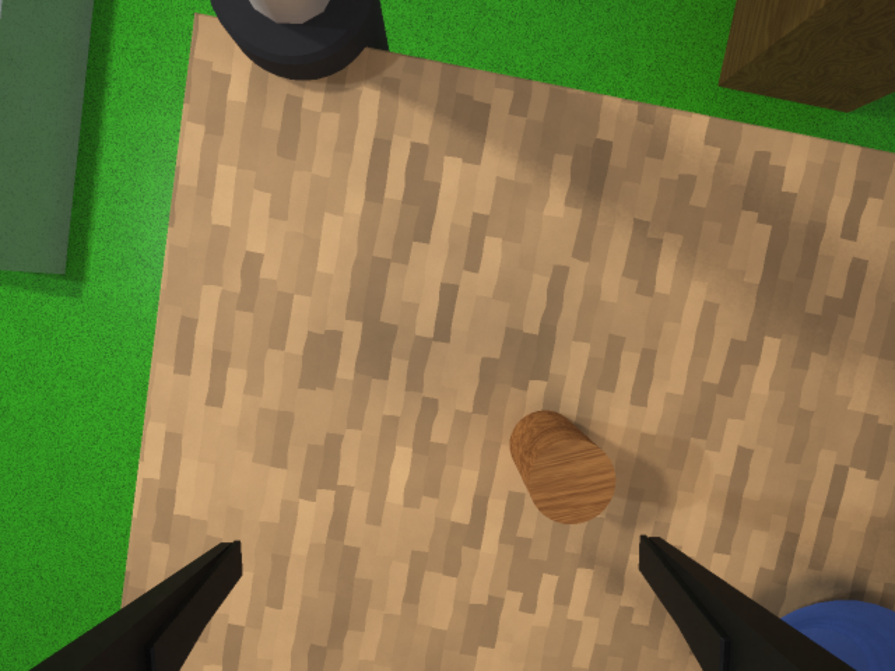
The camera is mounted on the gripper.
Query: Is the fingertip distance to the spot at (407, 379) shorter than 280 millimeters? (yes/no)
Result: Yes.
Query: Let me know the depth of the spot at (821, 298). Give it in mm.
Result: 270
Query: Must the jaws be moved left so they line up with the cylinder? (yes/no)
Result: No.
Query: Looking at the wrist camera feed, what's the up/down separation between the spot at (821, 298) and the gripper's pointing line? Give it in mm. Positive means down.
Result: -68
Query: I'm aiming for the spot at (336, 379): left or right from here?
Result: left
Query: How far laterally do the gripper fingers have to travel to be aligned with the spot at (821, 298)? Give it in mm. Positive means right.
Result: 238
